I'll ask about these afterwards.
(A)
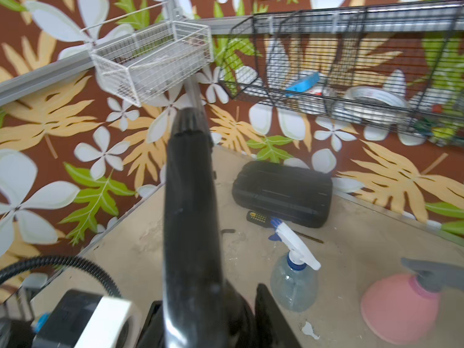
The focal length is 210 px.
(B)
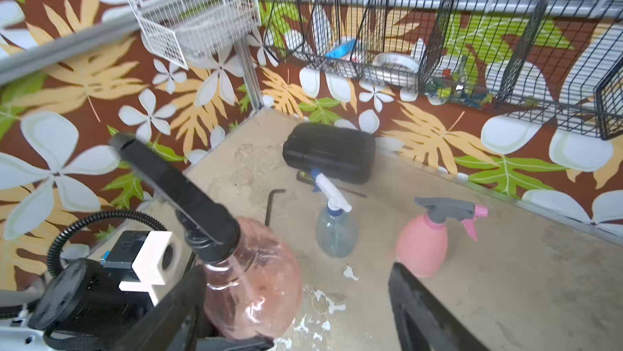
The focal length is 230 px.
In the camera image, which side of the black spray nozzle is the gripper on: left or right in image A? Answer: left
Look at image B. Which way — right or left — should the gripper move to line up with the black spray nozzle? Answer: left
